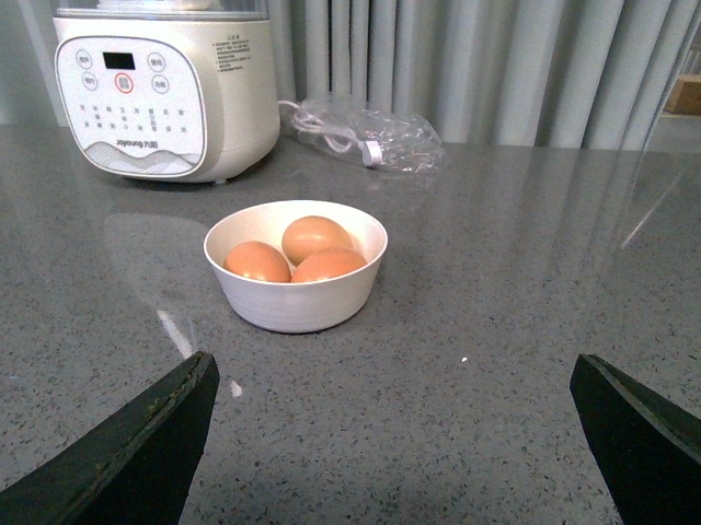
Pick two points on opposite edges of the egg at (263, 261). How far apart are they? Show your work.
Physical size: about 3.9 cm
Endpoints: (229, 253), (288, 268)
Apparent size = sqrt((288 - 229)^2 + (268 - 253)^2) = 61 px
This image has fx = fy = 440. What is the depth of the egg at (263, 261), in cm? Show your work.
Distance from the camera = focal length * physical size / apparent size = 440 * 3.9 / 61 = 28.1 cm
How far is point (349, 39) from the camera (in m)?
0.624
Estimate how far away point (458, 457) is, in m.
0.200
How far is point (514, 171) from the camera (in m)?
0.567
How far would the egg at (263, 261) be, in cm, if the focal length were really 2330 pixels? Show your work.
Distance from the camera = focal length * physical size / apparent size = 2330 * 3.9 / 61 = 149.0 cm
